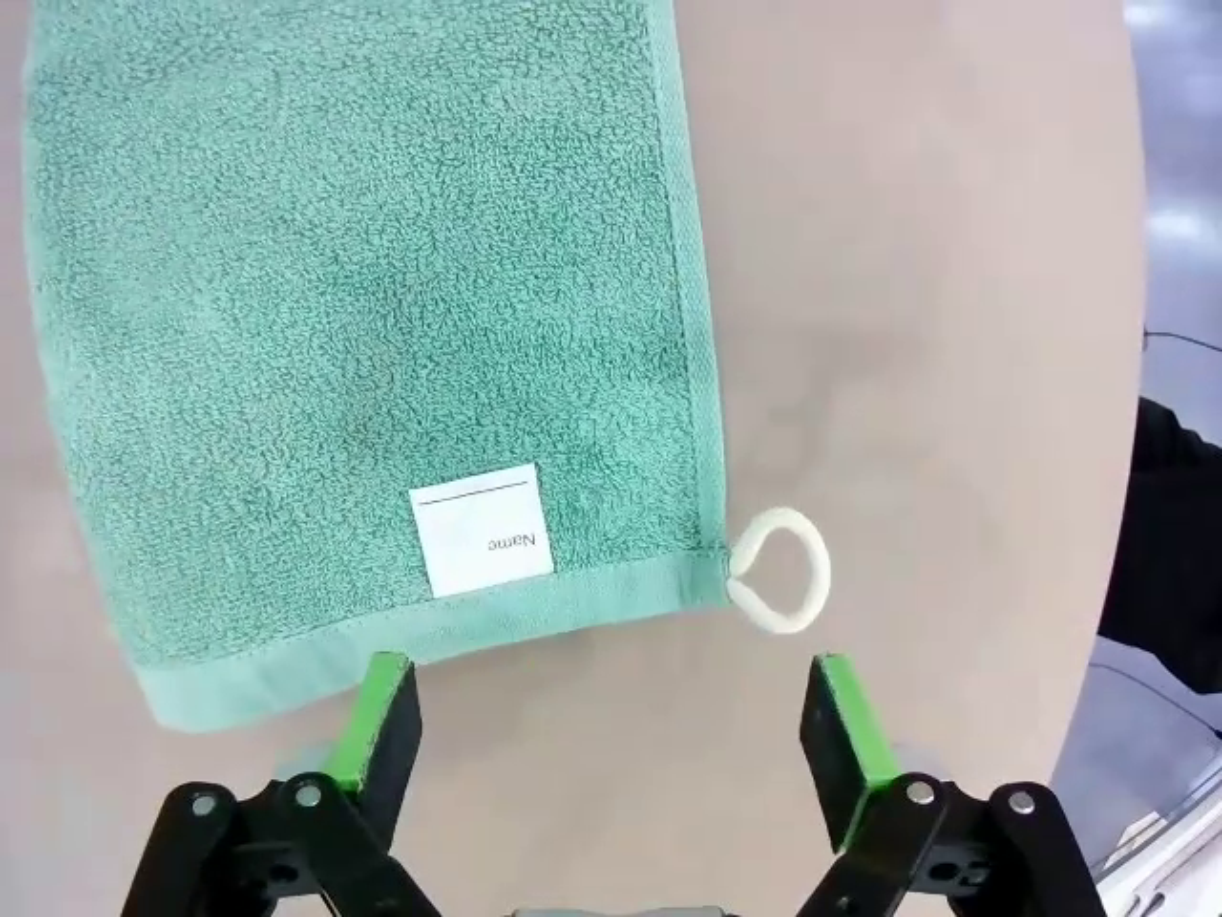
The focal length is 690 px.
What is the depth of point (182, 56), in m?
0.12
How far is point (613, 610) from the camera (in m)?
0.19
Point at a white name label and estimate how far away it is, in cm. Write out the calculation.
Position in the image: (480, 530)
Opposite edges: (420, 545), (543, 518)
Size in pixels = sqrt((543 - 420)**2 + (545 - 518)**2) = 126 px
Actual size ~ 3.3 cm
Distance from the camera = focal length * actual size / size in pixels = 690 * 3.3 / 126 = 18.1 cm
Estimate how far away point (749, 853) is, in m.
0.24
